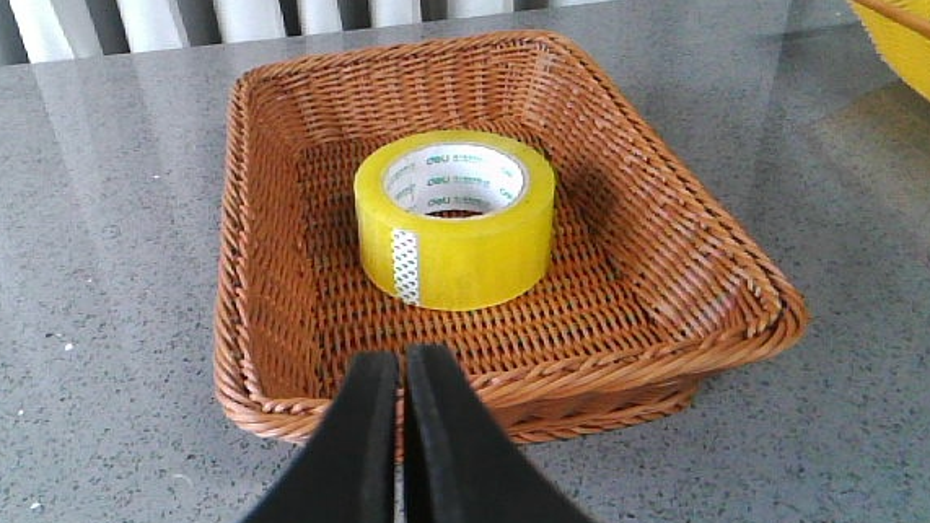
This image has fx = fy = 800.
Prompt: Is the yellow tape's width under 0.2 m?
Response: Yep.

Prompt: So how far is the brown wicker basket located at x=657, y=297 from the yellow tape located at x=434, y=261? Answer in a sentence.
Response: The straight-line distance between the brown wicker basket located at x=657, y=297 and the yellow tape located at x=434, y=261 is 0.113 m.

Prompt: Please tell me the depth of the yellow tape as seen from the camera. Answer in a sentence.
Response: Relative to the camera, the yellow tape sits at a depth of 0.398 m.

